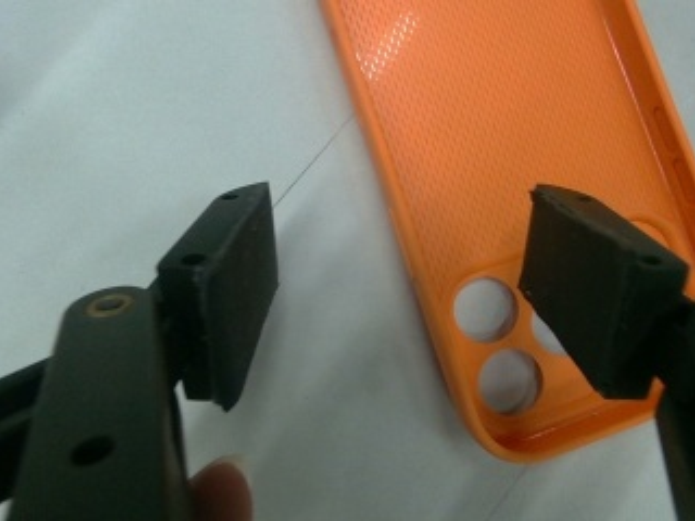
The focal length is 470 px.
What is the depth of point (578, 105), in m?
0.126
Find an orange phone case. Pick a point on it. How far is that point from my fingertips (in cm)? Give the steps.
Where the fingertips would meet: at (389, 240), depth ≈ 10.8 cm
Orange phone case: at (509, 90), depth ≈ 12.5 cm
Ahead = object depth − fingertip depth = 12.5 − 10.8 = 1.7 cm
Right of the fingertips ≈ 3.2 cm
Down from the fingertips ≈ -4.1 cm
Straight-line distance = √(ahead² + right² + down²) = √(1.7² + 3.2² + (-4.1)²) = 5.5 cm
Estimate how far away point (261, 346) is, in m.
0.119
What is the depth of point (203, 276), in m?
0.068
